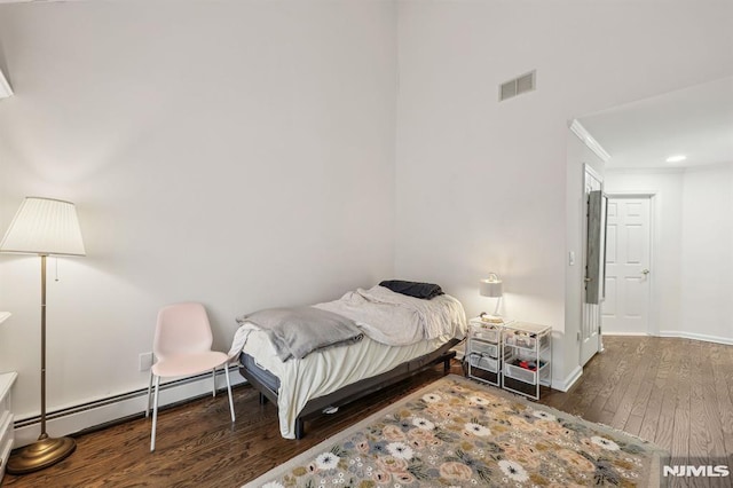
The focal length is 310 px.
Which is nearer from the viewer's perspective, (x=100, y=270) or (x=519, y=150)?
(x=100, y=270)

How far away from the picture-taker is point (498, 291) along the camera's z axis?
301cm

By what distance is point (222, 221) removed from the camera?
2738mm

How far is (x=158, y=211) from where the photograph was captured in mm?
2426

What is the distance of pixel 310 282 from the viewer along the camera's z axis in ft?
11.1

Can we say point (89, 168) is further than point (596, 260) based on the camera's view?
No

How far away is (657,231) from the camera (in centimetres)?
444

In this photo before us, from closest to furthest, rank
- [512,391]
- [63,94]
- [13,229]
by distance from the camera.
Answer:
[13,229] < [63,94] < [512,391]

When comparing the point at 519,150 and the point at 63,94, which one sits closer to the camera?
the point at 63,94

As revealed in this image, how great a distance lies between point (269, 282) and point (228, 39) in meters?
2.22

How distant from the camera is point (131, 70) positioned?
2.28 m

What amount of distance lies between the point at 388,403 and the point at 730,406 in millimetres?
2743

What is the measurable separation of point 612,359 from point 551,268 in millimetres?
1651

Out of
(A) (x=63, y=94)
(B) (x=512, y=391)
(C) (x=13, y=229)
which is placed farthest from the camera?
(B) (x=512, y=391)

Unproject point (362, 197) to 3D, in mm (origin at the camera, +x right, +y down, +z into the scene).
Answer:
(-51, -589, 3949)

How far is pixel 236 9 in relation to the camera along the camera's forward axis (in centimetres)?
278

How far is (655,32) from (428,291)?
270 cm

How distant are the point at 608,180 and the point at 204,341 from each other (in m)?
5.62

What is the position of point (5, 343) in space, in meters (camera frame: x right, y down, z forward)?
(-2.22, 0.61, 1.91)

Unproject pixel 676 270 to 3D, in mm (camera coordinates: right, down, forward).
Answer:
(4369, 380, 4387)

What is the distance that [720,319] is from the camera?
4.11 meters

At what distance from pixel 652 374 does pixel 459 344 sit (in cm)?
185

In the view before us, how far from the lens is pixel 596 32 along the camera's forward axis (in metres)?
2.58
